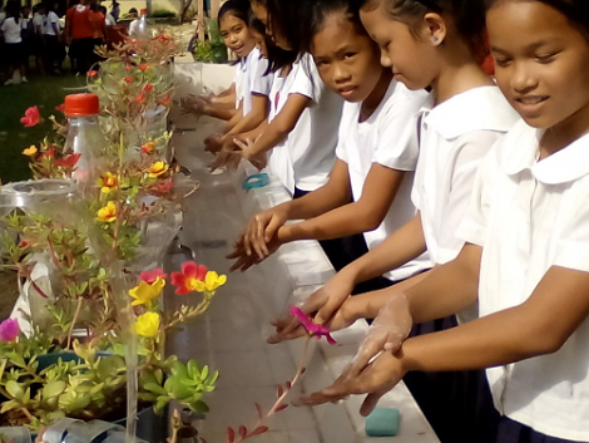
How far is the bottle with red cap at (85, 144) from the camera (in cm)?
195.2
